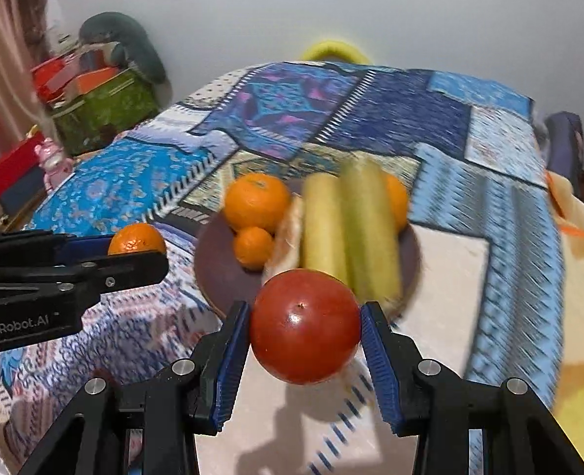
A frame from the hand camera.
Guess how far the point at 414,240 is from the lens. Give it in meters. Roughly is fine.
Roughly 0.25 meters.
Depth to the point at 464,155, please. Give it in meters. Roughly is fine.
Roughly 0.35 meters.
Is the point at 287,431 less than 0.34 meters out from the lens? (yes/no)
Yes.
Depth order question: does the point at 364,101 come after the point at 441,324 going away from the camera? (yes/no)
Yes.
